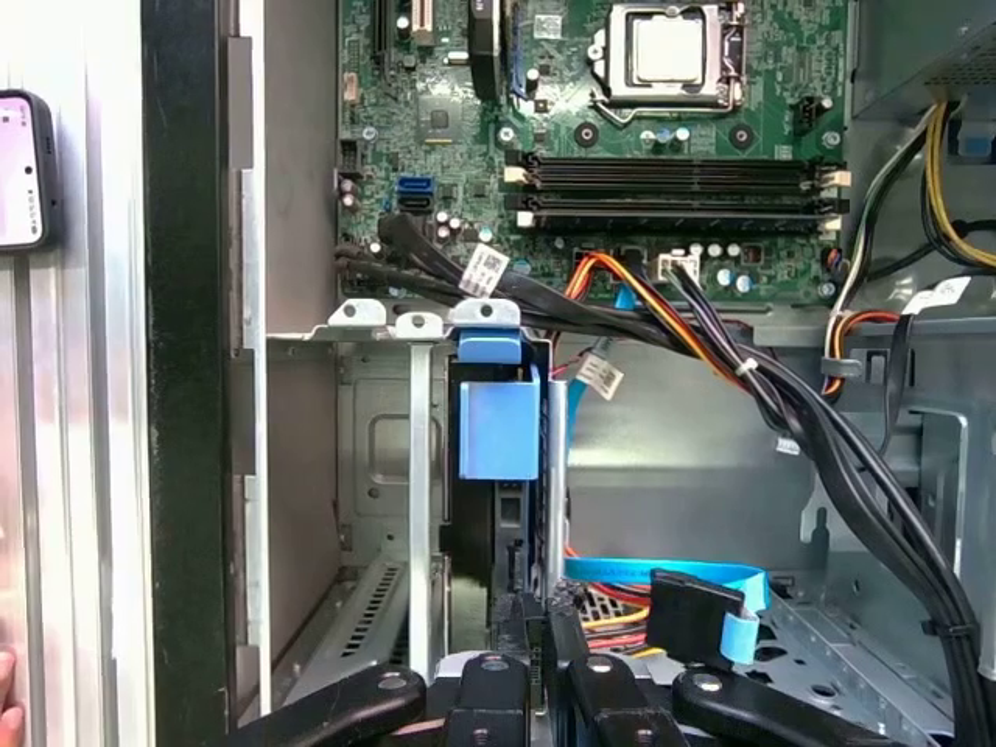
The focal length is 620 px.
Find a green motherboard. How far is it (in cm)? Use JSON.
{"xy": [416, 120], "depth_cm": 29.9}
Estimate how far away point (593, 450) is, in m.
0.325
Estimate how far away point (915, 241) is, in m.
0.308
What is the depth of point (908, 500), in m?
0.215
